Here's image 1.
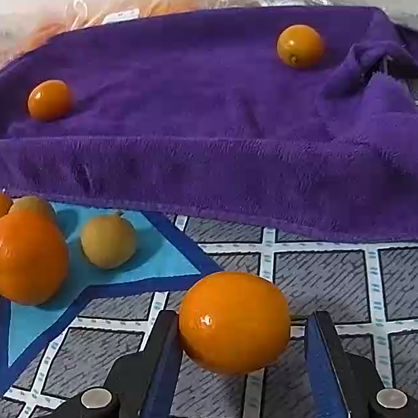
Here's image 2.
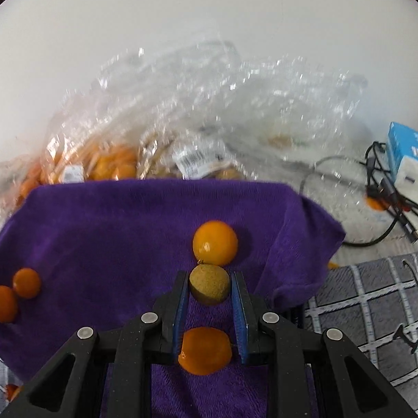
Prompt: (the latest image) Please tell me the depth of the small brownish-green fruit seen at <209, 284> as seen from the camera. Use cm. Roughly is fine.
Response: 11 centimetres

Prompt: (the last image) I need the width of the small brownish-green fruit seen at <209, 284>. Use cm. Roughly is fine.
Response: 2 centimetres

